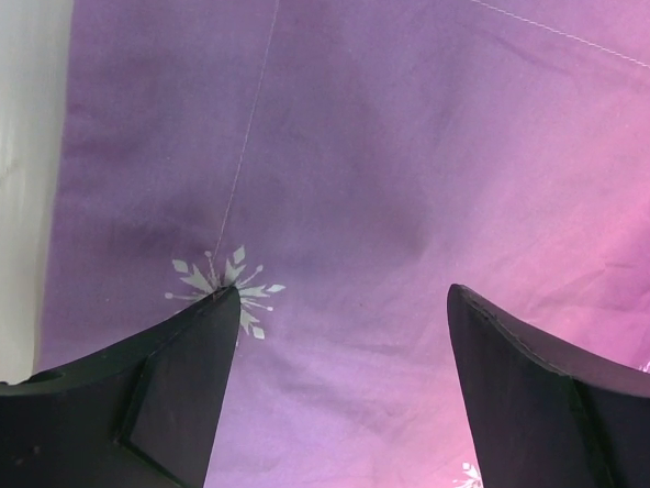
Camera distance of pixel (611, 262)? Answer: 19 cm
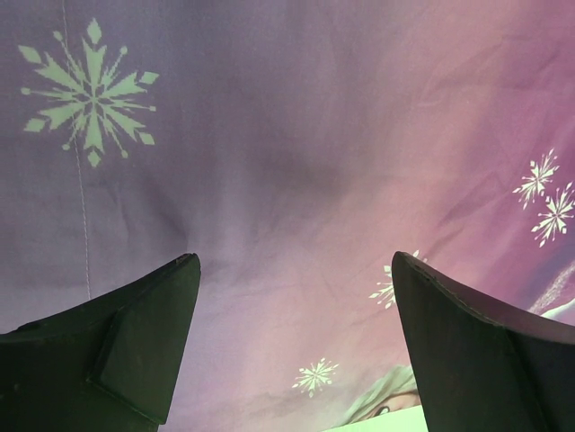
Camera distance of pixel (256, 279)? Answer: 18 cm
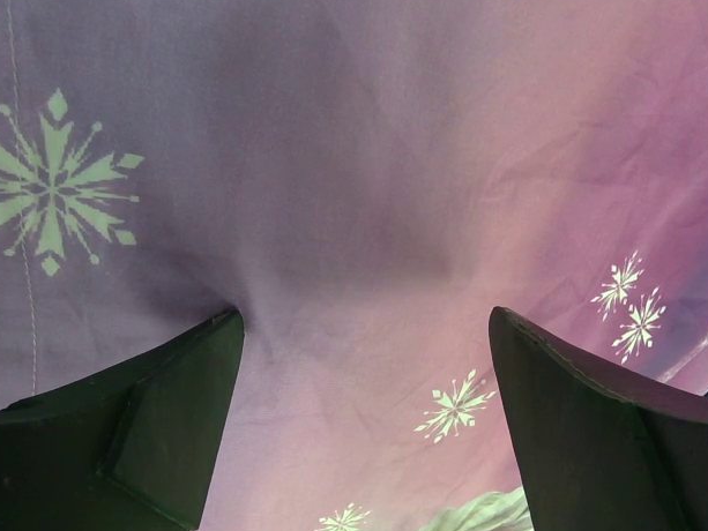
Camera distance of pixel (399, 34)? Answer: 13 cm
